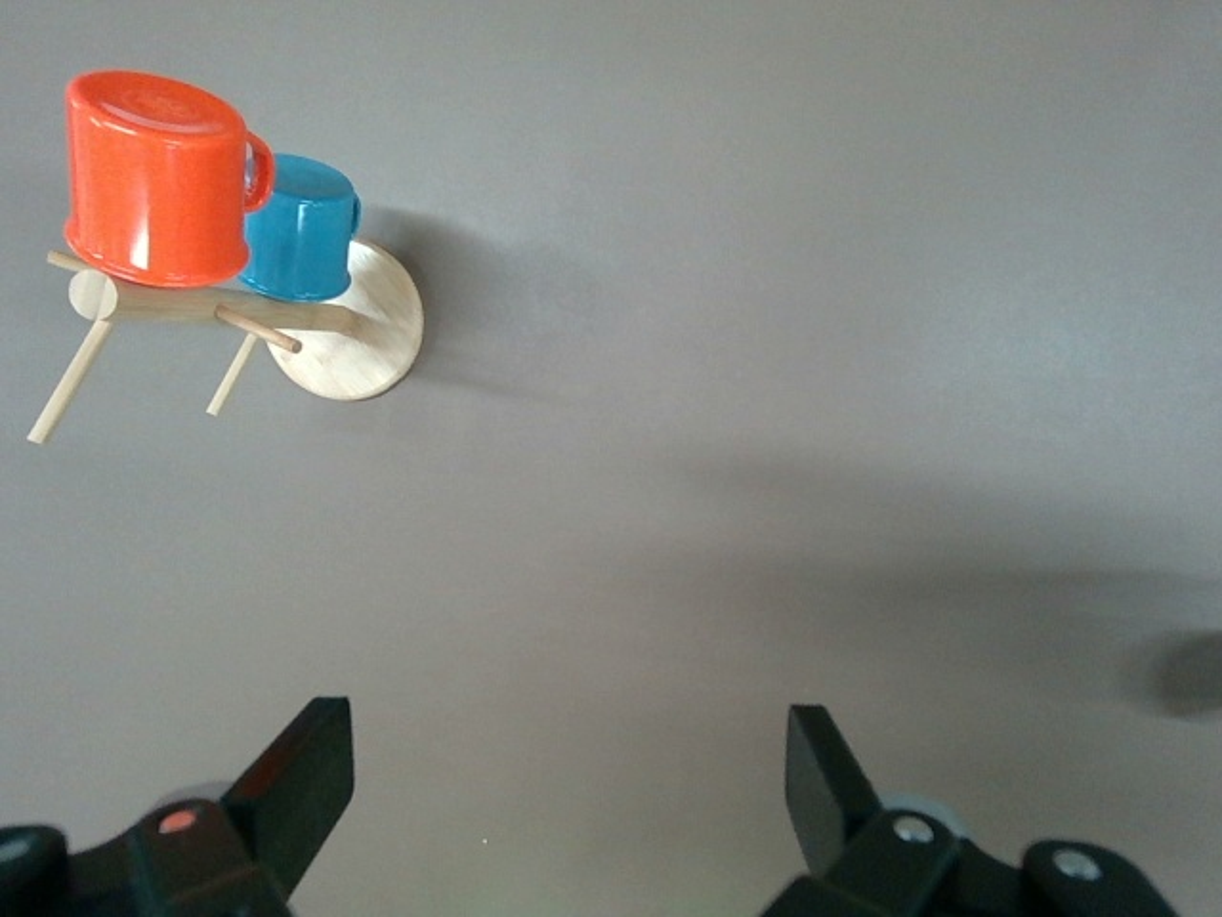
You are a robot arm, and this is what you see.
In reality, the orange mug is 8.8 cm wide.
Of the orange mug and the small light-blue handleless cup, the camera is farther from the small light-blue handleless cup.
The estimated distance from the orange mug @ (163,195) to the small light-blue handleless cup @ (298,237) is 13.8 cm.
